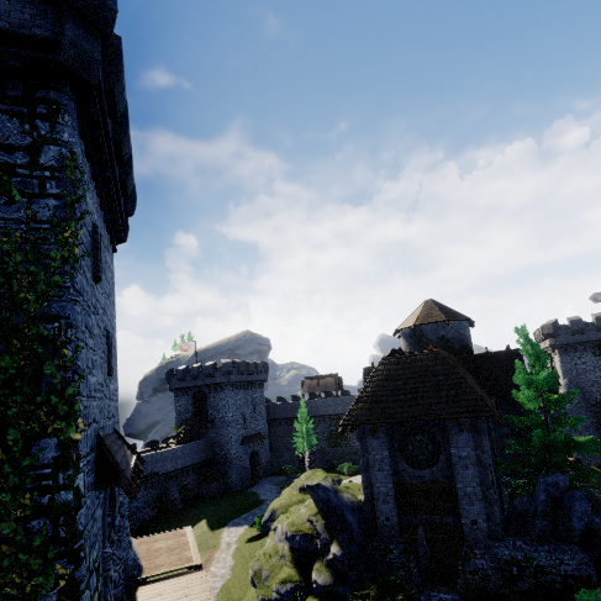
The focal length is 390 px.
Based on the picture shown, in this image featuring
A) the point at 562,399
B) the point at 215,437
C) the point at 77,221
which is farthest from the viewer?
the point at 215,437

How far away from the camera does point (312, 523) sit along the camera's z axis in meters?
19.5

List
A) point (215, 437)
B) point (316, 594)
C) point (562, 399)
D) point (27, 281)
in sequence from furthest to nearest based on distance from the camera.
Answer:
1. point (215, 437)
2. point (562, 399)
3. point (316, 594)
4. point (27, 281)

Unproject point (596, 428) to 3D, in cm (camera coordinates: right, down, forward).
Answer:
(3461, 1513, 4450)

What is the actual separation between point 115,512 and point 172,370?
4732cm

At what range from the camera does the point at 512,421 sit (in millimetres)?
19200

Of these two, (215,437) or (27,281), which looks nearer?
(27,281)

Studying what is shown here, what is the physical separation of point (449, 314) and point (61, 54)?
28354mm

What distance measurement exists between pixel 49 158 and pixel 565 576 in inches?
851

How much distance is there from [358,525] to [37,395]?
16.0 meters

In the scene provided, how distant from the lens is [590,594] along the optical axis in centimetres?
1252

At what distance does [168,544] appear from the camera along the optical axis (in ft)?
56.4

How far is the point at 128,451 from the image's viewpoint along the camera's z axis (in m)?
14.0

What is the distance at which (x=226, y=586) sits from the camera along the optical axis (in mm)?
24013

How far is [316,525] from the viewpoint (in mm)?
18663

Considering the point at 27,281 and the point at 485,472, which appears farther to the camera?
the point at 485,472

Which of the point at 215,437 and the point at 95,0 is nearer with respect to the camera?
the point at 95,0

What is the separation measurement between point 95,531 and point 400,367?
49.1ft

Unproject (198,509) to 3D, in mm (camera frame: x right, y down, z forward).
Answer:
(-11600, 23851, 43500)

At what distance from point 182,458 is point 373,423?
37.2m

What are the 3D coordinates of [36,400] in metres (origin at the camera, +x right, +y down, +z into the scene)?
(-5.09, 1.96, 7.60)

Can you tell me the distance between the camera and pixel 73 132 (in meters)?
9.56

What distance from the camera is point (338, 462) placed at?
54273 millimetres
